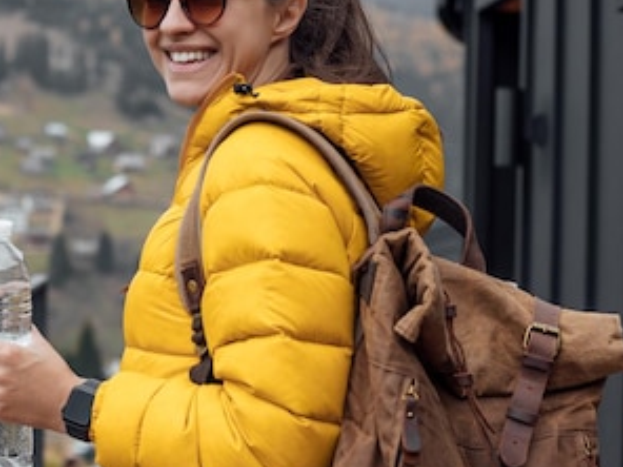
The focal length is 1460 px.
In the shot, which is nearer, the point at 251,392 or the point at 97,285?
the point at 251,392

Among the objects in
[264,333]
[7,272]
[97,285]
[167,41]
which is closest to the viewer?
[264,333]

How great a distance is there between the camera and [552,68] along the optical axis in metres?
5.27

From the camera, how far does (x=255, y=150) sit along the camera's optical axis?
53.0 inches

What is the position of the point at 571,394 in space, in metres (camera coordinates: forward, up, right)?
(1.40, -0.15, 0.25)

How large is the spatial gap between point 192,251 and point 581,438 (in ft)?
1.34

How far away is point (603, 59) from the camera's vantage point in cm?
458

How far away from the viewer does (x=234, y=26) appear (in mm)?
1513

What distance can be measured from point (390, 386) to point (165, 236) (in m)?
0.28

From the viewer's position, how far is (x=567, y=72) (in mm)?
5084

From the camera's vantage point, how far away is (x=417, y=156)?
1.48 m

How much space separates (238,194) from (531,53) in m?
4.46

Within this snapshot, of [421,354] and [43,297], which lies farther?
[43,297]

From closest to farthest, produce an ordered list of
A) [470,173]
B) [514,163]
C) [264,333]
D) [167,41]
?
1. [264,333]
2. [167,41]
3. [514,163]
4. [470,173]

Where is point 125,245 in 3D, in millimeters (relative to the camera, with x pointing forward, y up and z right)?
(67274, -535, -8630)

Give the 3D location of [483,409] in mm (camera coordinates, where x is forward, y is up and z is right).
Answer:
(1365, -165, 161)

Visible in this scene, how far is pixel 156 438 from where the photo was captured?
135cm

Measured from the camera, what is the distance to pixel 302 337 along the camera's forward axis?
1289mm

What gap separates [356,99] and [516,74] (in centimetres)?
591

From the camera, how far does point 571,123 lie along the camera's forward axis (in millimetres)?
5010

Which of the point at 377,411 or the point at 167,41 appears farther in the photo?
the point at 167,41

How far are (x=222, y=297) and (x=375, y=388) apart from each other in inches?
6.3

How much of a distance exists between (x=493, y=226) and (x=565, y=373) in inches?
233
